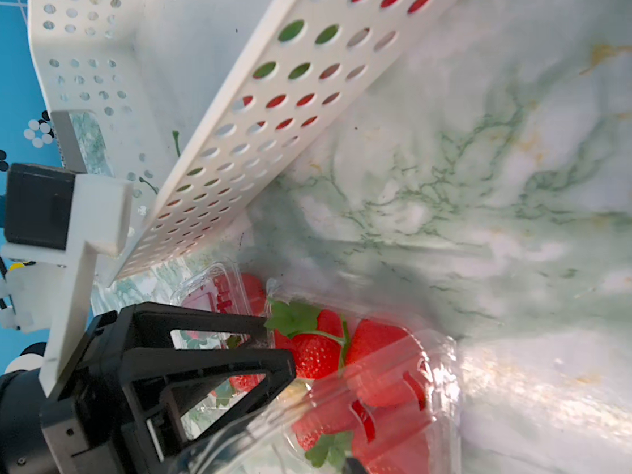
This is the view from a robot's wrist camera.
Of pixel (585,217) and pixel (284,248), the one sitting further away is pixel (284,248).
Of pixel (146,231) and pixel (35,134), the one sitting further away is pixel (35,134).
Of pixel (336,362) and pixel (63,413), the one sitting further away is pixel (336,362).
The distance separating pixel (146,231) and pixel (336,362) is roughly 11.8 centimeters.
